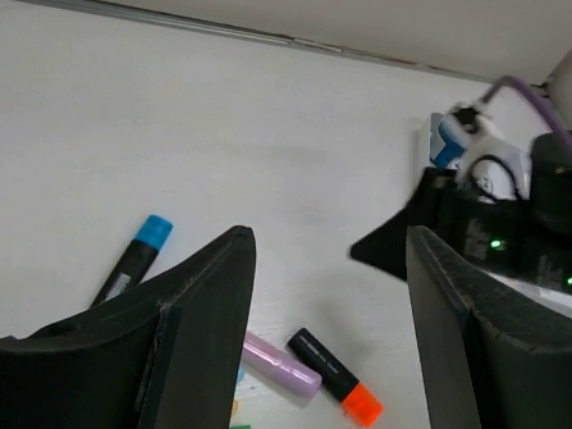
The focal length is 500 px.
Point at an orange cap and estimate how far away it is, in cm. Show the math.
Position in the image: (361, 405)
Edge pixels: (349, 393), (375, 419)
Span in the image = √((375 − 349)² + (419 − 393)²) = 37 px
True span ≈ 3.2 cm
Depth = focal length × true span ÷ span in the image = 500 × 3.2 ÷ 37 = 43.2 cm
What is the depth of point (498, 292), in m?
0.09
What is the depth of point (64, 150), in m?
0.49
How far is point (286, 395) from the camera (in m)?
0.43
